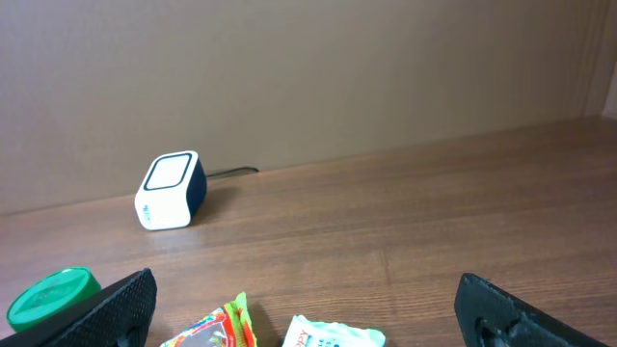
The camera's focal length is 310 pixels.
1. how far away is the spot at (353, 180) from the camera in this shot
approximately 538 mm
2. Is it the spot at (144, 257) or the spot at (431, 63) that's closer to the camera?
the spot at (144, 257)
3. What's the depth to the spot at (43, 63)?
approximately 553 mm
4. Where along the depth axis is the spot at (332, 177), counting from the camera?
approximately 565 mm
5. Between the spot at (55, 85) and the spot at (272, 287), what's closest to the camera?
the spot at (272, 287)
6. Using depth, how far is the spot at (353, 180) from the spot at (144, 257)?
approximately 346 mm
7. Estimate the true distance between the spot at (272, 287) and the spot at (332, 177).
approximately 260 mm
